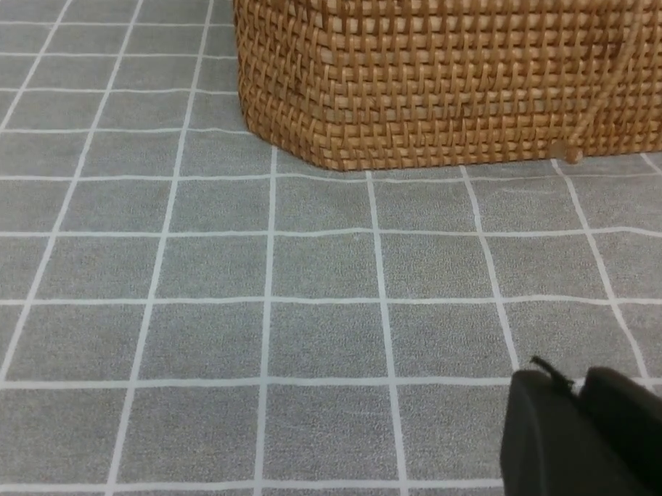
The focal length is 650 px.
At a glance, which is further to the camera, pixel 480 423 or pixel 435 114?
pixel 435 114

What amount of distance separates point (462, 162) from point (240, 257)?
126mm

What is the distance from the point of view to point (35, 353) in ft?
0.798

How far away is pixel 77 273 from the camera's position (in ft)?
0.892

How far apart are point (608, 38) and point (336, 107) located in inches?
4.84

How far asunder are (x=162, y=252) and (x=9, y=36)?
8.88 inches

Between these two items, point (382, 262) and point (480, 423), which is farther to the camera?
point (382, 262)

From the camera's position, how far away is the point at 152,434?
8.74 inches

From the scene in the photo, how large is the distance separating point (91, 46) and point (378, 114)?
0.207 m

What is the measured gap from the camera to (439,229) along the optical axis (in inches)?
11.76

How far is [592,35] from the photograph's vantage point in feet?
0.958

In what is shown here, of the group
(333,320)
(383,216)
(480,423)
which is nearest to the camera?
(480,423)

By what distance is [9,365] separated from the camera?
23.9 centimetres

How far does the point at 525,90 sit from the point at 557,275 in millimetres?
89

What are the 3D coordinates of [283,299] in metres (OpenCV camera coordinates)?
(-0.019, 0.021, 0.266)

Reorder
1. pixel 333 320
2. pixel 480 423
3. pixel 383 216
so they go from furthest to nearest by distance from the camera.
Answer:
pixel 383 216 → pixel 333 320 → pixel 480 423

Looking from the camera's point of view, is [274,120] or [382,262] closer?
[382,262]

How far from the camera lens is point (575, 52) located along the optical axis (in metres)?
0.297

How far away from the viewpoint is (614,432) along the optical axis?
0.335 feet

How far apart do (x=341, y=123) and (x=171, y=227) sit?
0.301 feet

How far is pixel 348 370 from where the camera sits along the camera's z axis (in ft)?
0.798

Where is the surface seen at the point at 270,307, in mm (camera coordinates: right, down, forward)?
(-24, 24, 263)

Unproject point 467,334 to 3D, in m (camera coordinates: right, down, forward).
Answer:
(0.053, 0.034, 0.258)
